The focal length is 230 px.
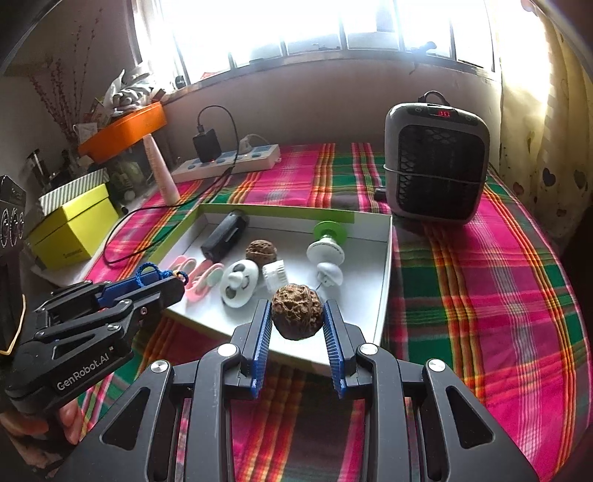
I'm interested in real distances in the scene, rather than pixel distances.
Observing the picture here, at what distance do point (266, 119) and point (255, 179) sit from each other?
0.23m

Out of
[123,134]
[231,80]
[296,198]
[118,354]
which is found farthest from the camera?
[231,80]

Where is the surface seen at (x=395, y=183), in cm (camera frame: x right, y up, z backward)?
(10.6, 6.8, -21.7)

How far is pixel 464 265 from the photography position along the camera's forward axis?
0.600ft

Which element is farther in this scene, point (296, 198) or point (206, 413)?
point (296, 198)

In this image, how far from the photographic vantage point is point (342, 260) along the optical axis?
19.9cm

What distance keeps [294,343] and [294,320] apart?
0.07m

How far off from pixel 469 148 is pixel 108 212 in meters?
0.64

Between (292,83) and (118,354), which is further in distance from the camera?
(292,83)

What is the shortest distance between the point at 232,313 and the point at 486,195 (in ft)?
1.28

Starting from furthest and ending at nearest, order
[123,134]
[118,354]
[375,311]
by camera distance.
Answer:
[123,134]
[375,311]
[118,354]

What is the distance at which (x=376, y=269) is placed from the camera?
20.1 centimetres

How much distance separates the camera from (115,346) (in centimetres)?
7.4

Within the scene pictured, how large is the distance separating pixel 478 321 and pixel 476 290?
0.113 feet

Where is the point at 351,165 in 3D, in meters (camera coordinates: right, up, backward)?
(0.098, 0.144, -0.368)

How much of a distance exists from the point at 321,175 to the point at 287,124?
24.0cm

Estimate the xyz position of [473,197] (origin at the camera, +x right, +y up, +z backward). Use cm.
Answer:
(18.6, 5.3, -18.0)

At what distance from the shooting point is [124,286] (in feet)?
0.42

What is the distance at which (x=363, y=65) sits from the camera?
36.6 centimetres

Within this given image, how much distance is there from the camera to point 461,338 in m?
0.14

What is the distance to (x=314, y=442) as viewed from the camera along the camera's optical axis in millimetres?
109

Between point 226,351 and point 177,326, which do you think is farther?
point 177,326

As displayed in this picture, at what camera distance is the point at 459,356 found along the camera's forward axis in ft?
0.41
